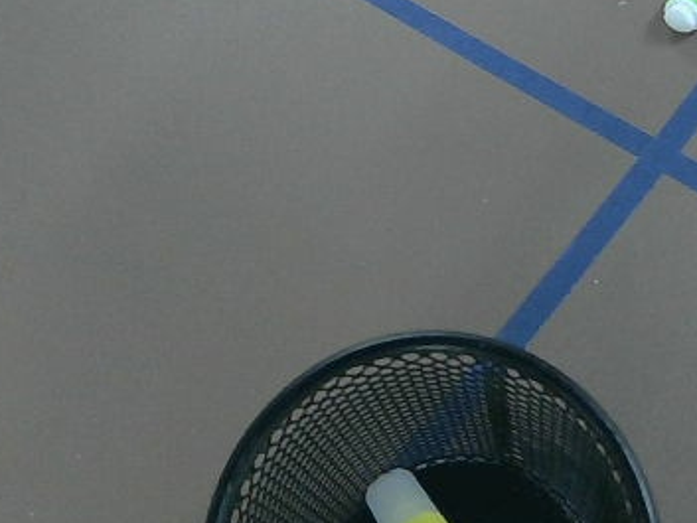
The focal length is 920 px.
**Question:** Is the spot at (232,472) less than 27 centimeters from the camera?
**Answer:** Yes.

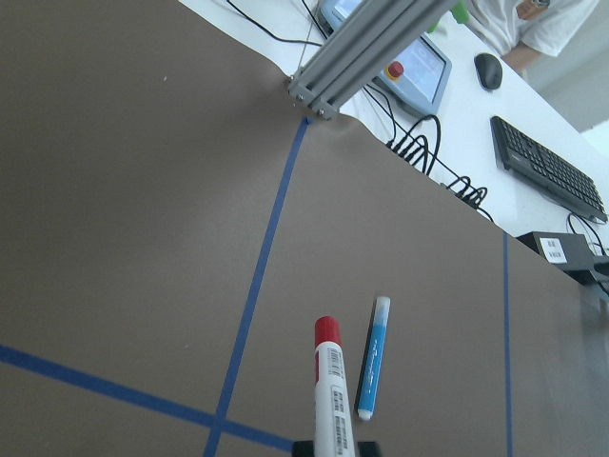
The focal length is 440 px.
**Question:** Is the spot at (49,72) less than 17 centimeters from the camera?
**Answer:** No.

